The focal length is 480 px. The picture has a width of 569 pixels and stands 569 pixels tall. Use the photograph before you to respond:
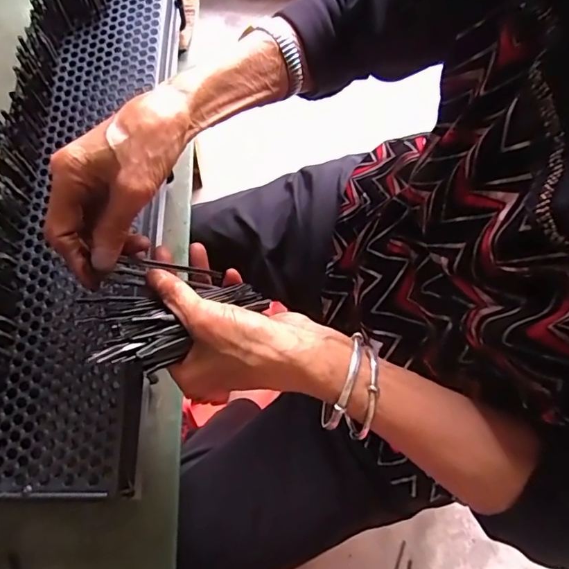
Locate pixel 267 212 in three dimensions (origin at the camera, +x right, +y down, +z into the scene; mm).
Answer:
(-21, -87, 564)

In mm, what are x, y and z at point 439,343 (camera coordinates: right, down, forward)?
(120, 45, 384)

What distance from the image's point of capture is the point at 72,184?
0.291 m

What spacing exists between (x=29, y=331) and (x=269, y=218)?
28.9 cm

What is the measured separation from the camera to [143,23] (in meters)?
0.458

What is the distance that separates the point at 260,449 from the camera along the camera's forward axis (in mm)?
547

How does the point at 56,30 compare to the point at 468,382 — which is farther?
the point at 56,30

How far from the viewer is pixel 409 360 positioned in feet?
1.407

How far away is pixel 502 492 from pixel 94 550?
323 mm

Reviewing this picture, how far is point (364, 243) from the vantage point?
451 mm

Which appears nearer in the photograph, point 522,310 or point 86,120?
point 522,310

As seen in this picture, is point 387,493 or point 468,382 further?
point 387,493

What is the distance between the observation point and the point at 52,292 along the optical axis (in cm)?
38.4

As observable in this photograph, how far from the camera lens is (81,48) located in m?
0.447

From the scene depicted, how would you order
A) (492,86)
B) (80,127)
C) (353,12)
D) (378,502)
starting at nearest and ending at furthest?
(492,86) < (353,12) < (80,127) < (378,502)

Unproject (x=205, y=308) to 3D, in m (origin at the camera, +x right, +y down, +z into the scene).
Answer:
(-0.052, 0.015, 0.308)

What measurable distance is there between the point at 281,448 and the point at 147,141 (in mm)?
379

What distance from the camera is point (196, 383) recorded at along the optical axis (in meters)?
0.321

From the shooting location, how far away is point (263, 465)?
1.768 feet

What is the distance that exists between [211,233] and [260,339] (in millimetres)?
293

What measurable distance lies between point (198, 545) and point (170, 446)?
129 mm

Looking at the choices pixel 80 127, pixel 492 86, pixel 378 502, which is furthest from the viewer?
pixel 378 502

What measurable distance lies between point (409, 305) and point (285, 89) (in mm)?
209
